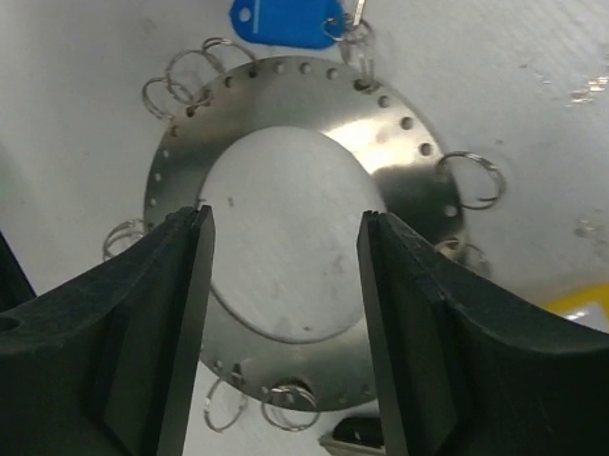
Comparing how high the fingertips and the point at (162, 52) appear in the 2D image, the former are lower.
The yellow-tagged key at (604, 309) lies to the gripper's right.
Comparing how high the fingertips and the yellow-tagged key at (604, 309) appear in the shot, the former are higher.
